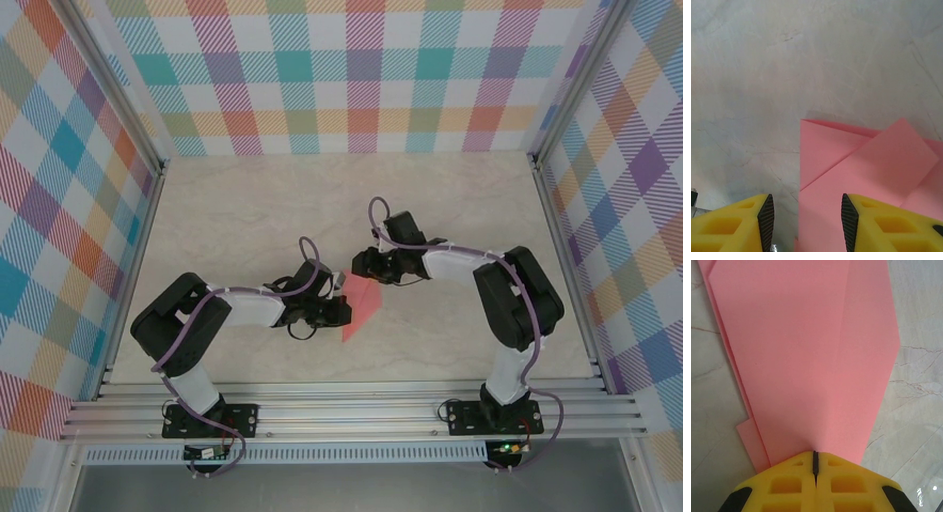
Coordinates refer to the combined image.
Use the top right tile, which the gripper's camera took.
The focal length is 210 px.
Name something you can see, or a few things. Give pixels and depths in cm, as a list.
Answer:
- paper (875, 173): 11.6 cm

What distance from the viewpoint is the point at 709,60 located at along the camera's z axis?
0.713 ft

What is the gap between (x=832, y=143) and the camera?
5.16 inches

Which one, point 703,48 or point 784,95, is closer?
point 784,95

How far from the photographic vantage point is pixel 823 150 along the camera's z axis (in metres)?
0.137

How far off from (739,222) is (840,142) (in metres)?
0.076

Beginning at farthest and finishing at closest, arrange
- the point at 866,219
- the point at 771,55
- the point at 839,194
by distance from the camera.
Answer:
the point at 771,55
the point at 839,194
the point at 866,219

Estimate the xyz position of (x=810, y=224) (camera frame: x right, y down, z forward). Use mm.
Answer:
(-5, 74, 154)

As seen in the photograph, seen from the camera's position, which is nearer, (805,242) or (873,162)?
(873,162)

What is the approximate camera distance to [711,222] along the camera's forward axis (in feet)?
0.213

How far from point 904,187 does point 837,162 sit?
0.133 feet

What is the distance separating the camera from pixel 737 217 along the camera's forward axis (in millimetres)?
68

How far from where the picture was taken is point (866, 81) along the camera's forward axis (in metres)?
0.112

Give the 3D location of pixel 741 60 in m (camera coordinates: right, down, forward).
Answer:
(-0.068, -0.059, 0.180)

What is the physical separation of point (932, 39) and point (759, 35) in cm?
12.2

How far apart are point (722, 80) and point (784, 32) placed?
0.099 metres

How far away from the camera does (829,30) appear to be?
0.121 m

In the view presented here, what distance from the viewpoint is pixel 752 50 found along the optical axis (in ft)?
0.552
